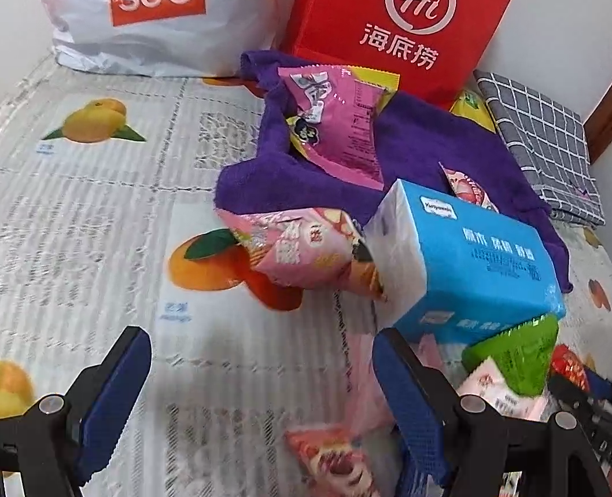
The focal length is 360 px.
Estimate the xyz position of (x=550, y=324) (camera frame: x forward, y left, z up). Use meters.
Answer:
(0.193, -0.165, -0.051)

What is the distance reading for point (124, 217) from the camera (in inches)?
7.97

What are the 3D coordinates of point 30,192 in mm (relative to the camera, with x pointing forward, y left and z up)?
(185, 184, 37)

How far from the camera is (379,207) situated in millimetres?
244

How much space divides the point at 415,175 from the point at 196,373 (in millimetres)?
275

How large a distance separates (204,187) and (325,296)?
11.1 centimetres

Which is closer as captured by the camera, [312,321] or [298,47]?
[312,321]

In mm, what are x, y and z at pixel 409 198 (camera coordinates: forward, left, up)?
(215, -65, 30)

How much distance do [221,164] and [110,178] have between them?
0.083 metres

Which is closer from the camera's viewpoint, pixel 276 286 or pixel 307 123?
pixel 276 286

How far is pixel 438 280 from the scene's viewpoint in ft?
0.603

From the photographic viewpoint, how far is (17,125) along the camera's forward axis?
212 millimetres

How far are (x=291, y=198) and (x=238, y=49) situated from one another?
0.196 meters

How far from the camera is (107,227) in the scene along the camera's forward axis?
0.194 m

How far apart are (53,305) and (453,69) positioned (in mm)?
460

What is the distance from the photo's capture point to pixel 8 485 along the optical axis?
0.293ft

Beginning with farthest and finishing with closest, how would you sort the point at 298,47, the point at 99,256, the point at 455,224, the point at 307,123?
the point at 298,47 → the point at 307,123 → the point at 455,224 → the point at 99,256

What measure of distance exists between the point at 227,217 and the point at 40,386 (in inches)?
5.68

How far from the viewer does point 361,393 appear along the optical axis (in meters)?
0.166

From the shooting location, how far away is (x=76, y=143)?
223 millimetres

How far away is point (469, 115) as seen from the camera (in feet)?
1.437

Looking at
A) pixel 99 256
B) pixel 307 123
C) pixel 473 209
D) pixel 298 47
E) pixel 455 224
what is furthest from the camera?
pixel 298 47

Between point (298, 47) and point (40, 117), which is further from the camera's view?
point (298, 47)
